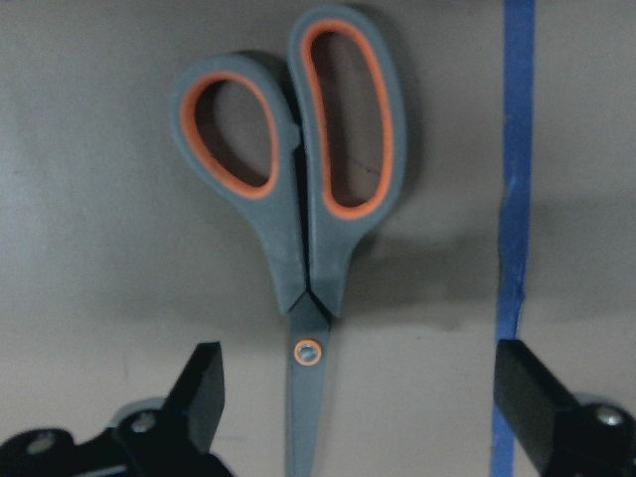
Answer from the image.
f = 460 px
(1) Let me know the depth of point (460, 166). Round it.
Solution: 17 cm.
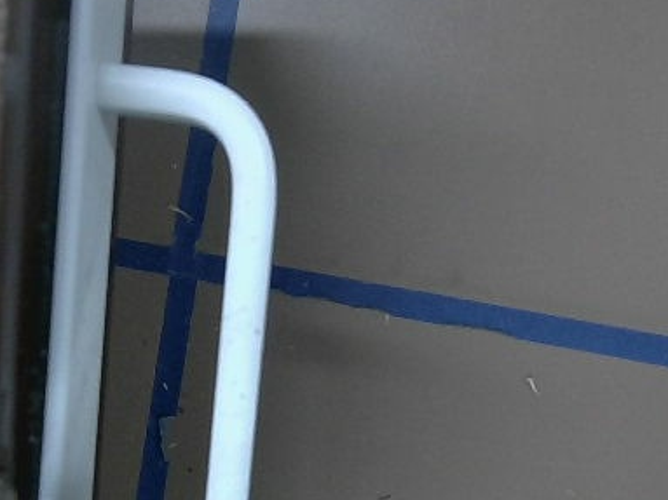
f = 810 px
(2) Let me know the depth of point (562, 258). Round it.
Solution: 27 cm.
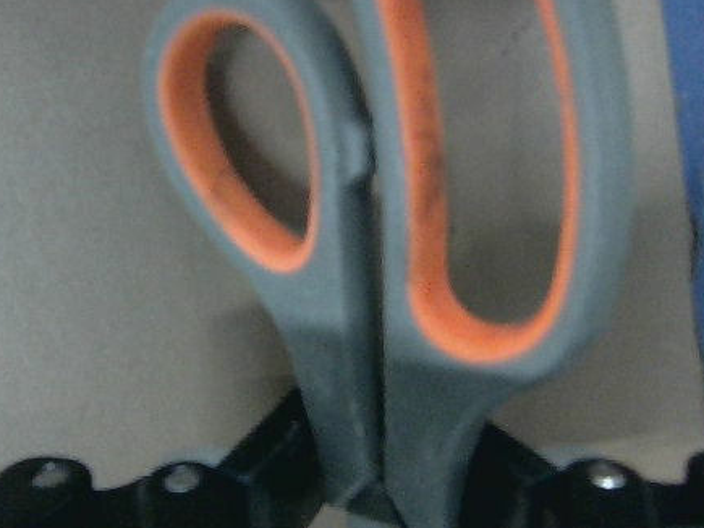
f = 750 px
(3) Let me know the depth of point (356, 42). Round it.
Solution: 15 cm.
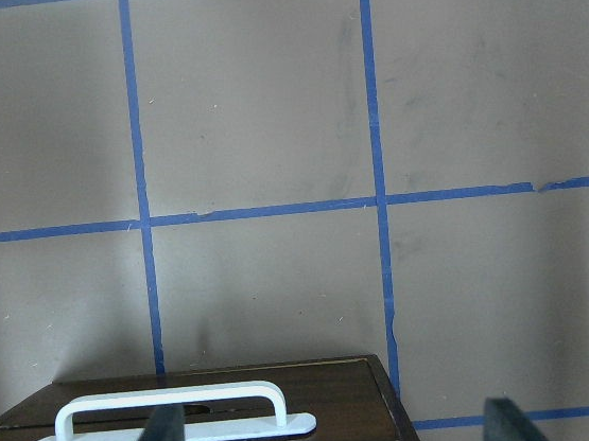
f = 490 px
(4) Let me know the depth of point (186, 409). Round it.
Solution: 40 cm.
